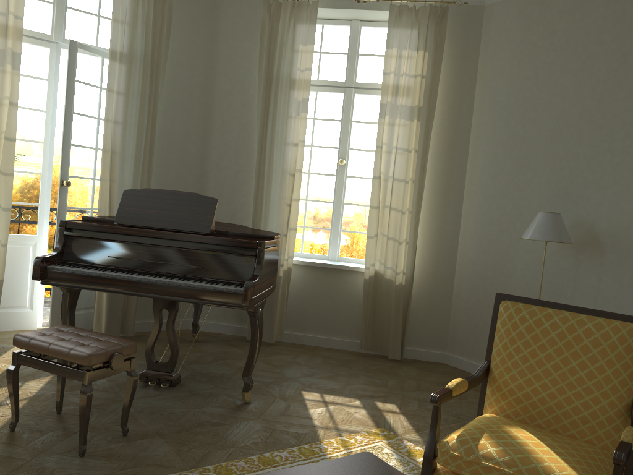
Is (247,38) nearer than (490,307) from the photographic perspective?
No

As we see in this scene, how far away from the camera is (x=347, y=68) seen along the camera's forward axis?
5.77 metres

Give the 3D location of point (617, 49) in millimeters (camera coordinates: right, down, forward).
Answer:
(2327, -1449, 4233)

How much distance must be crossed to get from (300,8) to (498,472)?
4615mm

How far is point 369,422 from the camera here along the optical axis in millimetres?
3716

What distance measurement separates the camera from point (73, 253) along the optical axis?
3.87 metres

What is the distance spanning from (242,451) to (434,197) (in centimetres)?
321

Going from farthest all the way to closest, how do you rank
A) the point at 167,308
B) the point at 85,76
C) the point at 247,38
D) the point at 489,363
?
the point at 247,38 > the point at 85,76 > the point at 167,308 > the point at 489,363

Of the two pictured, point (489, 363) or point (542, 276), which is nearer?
point (489, 363)

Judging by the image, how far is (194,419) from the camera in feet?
11.4

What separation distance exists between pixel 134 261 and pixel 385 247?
8.15 feet

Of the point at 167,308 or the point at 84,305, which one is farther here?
the point at 84,305

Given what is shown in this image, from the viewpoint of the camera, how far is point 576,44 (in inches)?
177

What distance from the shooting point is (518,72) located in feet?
16.2

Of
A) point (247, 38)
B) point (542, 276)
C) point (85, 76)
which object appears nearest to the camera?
point (542, 276)

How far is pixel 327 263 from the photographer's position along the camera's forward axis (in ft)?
18.2

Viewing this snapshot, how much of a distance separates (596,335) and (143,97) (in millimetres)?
4326

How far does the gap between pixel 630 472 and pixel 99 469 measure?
8.00ft

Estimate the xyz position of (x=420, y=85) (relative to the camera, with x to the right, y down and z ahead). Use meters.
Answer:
(0.99, -1.45, 5.22)

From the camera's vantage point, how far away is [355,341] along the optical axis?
5.57 metres

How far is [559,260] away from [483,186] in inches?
40.2

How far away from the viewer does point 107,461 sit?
9.37ft

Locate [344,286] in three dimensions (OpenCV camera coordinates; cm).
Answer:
(28, 50, 557)
